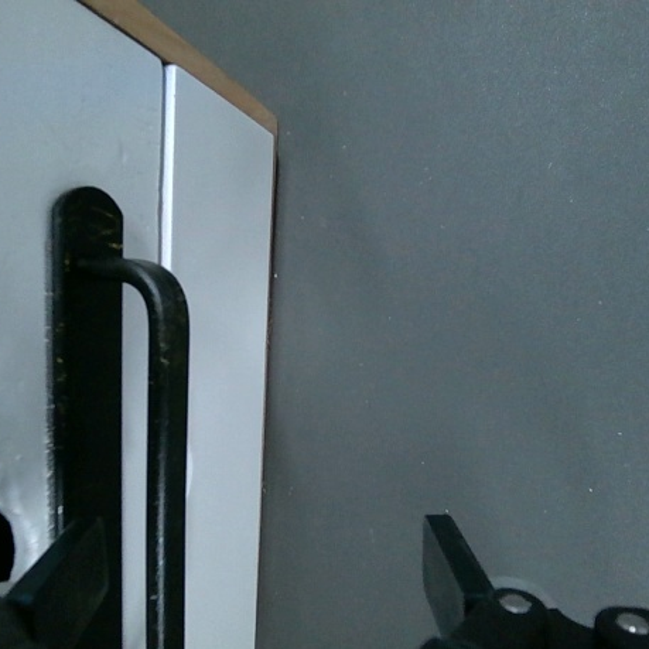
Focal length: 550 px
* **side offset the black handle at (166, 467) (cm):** left: 2.9
